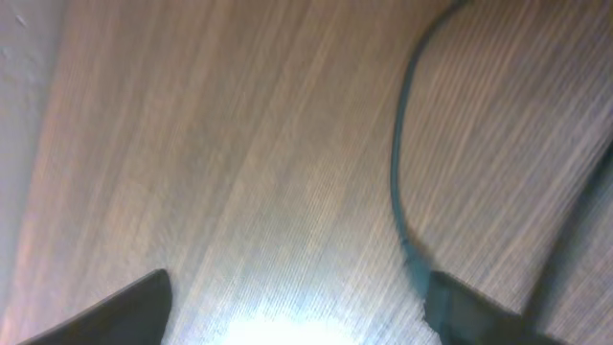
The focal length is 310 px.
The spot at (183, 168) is 0.0cm above the tabletop.
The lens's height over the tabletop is 20.0cm.
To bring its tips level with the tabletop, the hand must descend 11.5cm.
